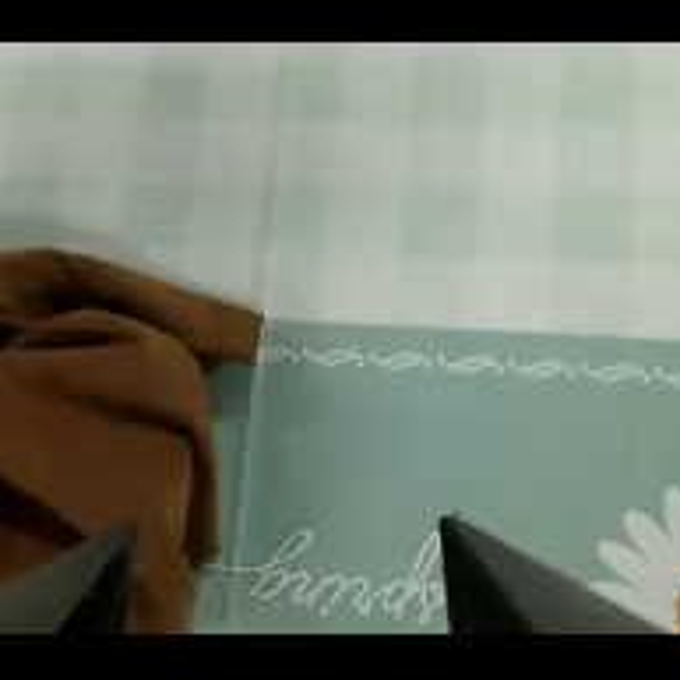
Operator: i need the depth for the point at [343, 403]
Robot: 42.5 centimetres
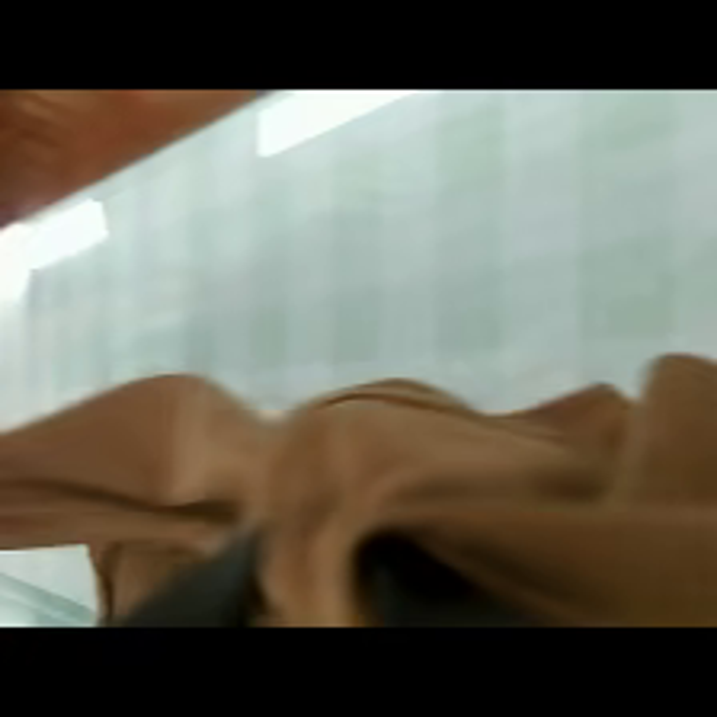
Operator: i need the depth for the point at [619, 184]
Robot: 31.5 centimetres
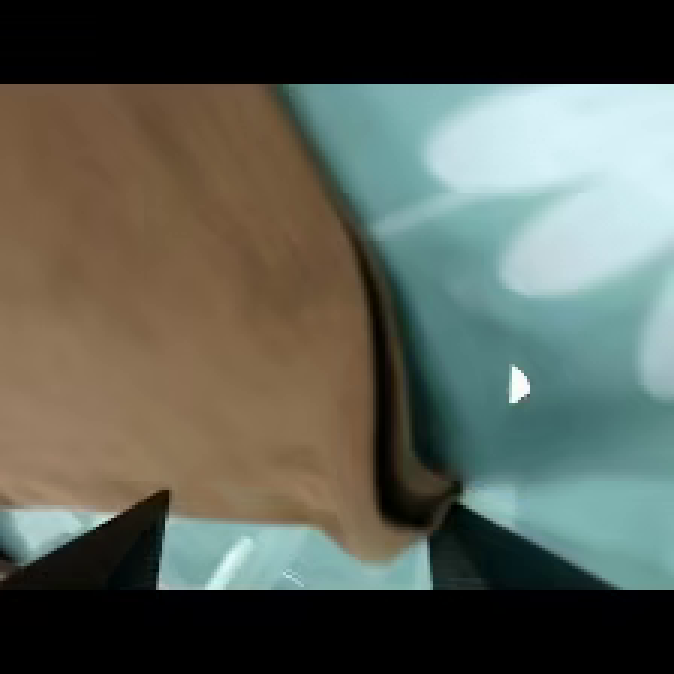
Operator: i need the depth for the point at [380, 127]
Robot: 12.6 centimetres
